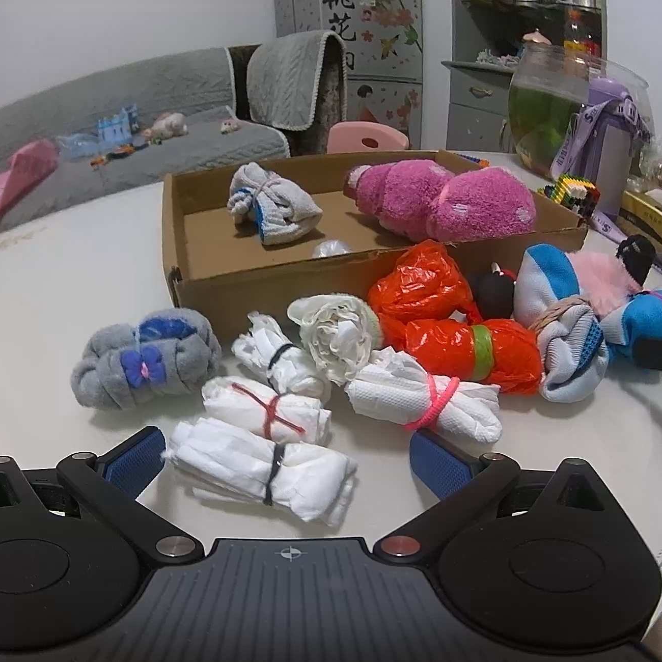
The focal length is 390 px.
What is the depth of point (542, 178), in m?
0.51
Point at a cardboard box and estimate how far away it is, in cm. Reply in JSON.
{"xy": [271, 285], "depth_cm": 18.9}
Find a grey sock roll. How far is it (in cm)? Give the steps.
Location: (177, 363)
Opposite edges: (134, 326), (154, 397)
Span in pixels = √((154 − 134)² + (397 − 326)²) = 74 px
Physical span ≈ 3.4 cm
Depth = focal length × physical span / span in pixels = 390 × 3.4 / 74 = 17.9 cm
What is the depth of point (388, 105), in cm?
129.3
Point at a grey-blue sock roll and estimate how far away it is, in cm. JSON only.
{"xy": [141, 363], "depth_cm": 16.2}
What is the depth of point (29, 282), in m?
0.29
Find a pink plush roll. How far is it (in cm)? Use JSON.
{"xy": [444, 205], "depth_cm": 24.4}
